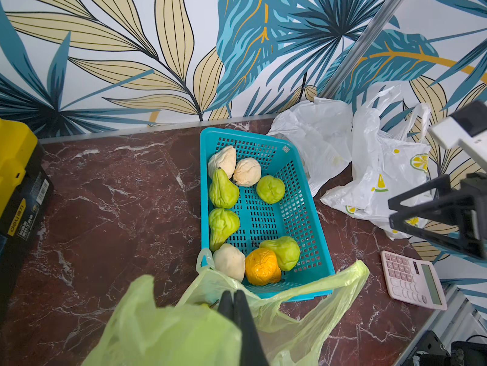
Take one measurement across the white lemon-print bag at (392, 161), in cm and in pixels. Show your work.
Physical span ≈ 20.9 cm
Endpoints: (352, 145), (427, 175)
Span in pixels = sqrt((427 - 352)^2 + (175 - 145)^2) = 81 px
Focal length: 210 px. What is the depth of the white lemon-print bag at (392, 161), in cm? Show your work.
Distance = focal length * physical span / span in pixels = 210 * 20.9 / 81 = 54.2 cm
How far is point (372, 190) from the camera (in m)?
0.54
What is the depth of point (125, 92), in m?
0.49
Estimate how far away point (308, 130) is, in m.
0.64
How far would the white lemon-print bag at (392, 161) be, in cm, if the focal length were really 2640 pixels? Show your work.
Distance = focal length * physical span / span in pixels = 2640 * 20.9 / 81 = 681.2 cm
